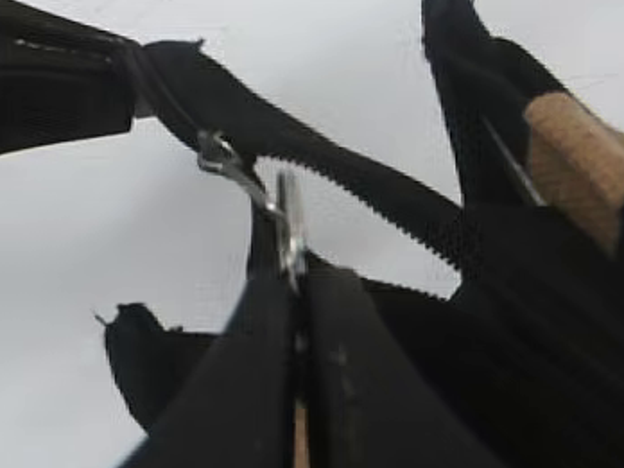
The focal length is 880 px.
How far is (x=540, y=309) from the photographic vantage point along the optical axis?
0.144 m

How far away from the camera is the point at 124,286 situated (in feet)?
1.310

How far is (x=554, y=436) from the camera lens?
143 millimetres

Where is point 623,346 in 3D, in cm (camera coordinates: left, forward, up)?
(-4.7, 13.7, -1.7)

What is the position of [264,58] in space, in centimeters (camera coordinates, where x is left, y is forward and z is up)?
(2.3, 42.7, 8.6)

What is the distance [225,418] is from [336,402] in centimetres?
1.1

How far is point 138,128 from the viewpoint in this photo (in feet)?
1.432

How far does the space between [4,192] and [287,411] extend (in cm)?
39.1

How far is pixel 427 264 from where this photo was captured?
0.353 metres

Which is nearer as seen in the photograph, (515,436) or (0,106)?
(515,436)

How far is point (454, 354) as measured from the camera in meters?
0.154

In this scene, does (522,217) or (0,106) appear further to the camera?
(0,106)

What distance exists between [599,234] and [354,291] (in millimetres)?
63

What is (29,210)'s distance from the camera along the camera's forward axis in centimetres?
43.9

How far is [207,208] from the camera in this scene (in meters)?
0.401

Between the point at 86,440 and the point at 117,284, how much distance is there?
2.69 inches

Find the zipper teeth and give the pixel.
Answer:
[372,199]

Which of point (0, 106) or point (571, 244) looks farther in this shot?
point (0, 106)
